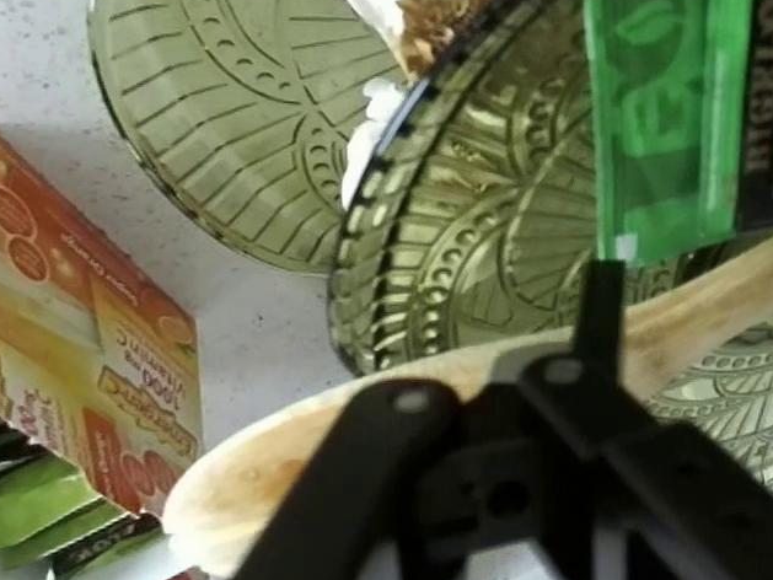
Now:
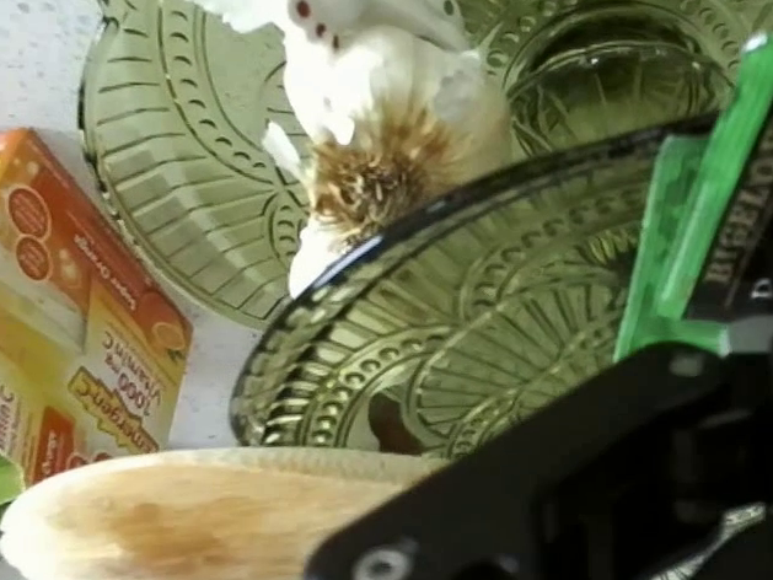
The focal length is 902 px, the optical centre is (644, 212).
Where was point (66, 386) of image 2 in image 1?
[96, 386]
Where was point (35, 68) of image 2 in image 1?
out of view
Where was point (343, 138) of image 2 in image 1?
out of view
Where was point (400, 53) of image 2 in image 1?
out of view
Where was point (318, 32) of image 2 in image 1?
out of view
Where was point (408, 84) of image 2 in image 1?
out of view
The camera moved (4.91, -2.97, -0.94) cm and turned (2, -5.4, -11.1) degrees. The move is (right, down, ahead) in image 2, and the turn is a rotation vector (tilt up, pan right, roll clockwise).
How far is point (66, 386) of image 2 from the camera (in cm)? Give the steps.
Same point in image 1: (96, 386)
Lens distortion: small
Corrected for the turn = (96, 386) rotated by (-2, 5.4, 11.1) degrees = (179, 313)
Shift in x = 179 − 66 = 113 px
Pixels from centre = 179 − 644 = -465 px
Depth = (focal length × move right − pixels from centre × move ahead) ÷ shift = (902 × 4.91 − (-465) × (-0.94)) ÷ 113 = (4428.82 − 437.1) ÷ 113 = 3991.72 ÷ 113 = 35.3 cm
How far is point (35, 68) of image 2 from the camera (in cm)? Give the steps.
Same point in image 1: out of view, so can't triangulate
Depth by eye ≈ 36.0 cm
